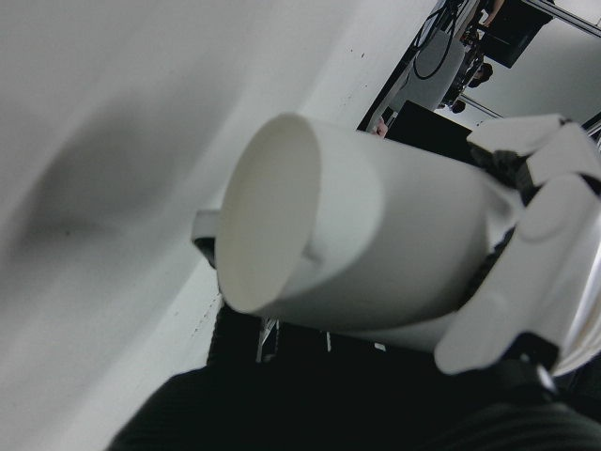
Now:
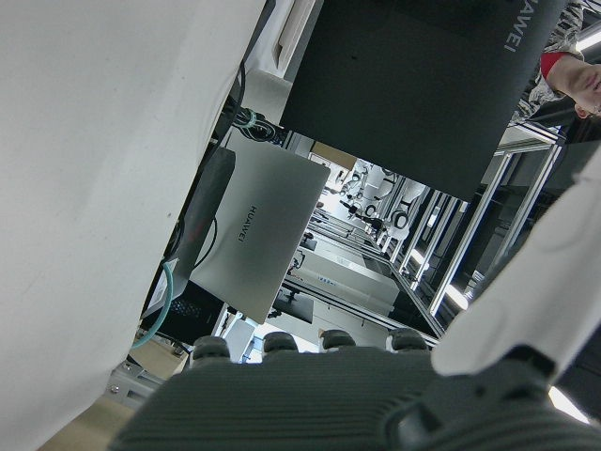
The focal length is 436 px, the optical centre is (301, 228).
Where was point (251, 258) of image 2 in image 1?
out of view
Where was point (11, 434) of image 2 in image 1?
out of view
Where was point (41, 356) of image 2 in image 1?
out of view
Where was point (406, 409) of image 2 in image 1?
on the gripper
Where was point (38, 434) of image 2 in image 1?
out of view
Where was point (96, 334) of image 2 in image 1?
out of view
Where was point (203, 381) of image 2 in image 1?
on the gripper
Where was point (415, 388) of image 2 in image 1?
on the gripper
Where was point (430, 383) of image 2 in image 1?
on the gripper
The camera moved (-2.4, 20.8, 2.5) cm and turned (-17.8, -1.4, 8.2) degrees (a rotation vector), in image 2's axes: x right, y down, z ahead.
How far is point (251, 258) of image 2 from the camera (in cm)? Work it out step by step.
Match in image 1: out of view, so can't triangulate
Depth by eye: about 81.6 cm
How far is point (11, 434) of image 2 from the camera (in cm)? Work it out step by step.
Match in image 1: out of view, so can't triangulate
Depth by eye: about 30.3 cm
